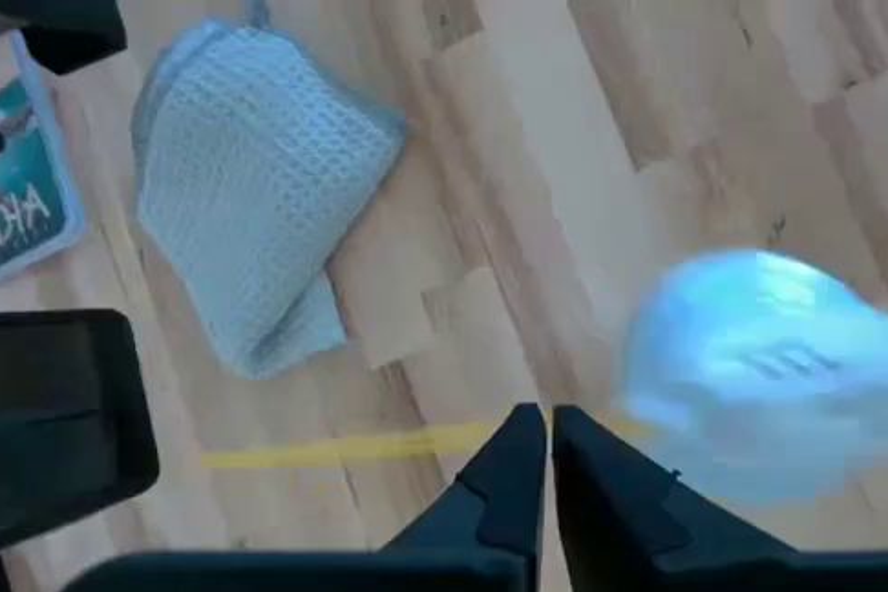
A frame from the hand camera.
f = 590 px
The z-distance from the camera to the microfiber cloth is three hundred six millimetres.
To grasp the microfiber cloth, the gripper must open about one hundred twenty millimetres.
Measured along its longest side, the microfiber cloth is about one hundred sixty-nine millimetres.
